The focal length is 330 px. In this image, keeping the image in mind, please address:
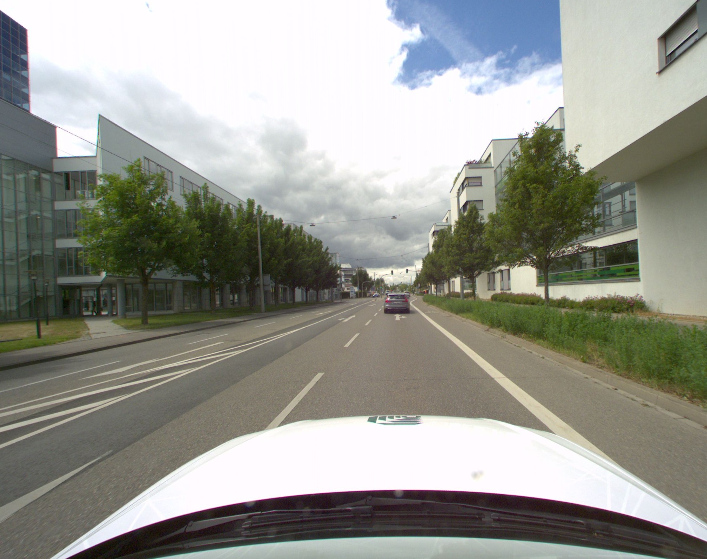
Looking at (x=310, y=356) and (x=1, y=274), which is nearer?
(x=310, y=356)

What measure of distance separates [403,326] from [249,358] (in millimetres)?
7177

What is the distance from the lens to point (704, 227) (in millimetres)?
11507

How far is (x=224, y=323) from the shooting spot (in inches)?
871

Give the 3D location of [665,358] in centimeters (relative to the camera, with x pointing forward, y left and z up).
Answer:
(426, -457, -113)

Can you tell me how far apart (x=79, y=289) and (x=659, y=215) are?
168 ft

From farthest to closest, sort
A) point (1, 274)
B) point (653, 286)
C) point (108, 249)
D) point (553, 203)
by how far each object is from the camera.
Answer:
point (1, 274), point (108, 249), point (653, 286), point (553, 203)

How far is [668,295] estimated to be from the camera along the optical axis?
1328 cm

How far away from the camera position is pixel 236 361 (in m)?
8.11

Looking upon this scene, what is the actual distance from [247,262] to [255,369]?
30.0m

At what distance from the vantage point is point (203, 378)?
21.7ft

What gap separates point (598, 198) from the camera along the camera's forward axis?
1002 centimetres

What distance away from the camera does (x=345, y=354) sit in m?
8.06

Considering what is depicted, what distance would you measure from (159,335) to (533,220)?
16850 mm

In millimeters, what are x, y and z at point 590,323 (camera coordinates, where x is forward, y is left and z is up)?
(7857, -6201, -1131)

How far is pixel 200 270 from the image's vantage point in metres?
27.6

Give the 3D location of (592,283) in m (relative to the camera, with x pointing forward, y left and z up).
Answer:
(19.06, -15.07, -0.22)

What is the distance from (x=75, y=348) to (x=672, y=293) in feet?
80.5

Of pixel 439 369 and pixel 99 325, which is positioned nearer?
pixel 439 369

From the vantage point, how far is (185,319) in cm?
2544

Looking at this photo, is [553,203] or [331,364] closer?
[331,364]

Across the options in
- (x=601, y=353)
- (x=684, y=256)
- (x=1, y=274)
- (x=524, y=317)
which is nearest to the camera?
(x=601, y=353)

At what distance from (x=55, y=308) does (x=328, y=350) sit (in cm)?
3840
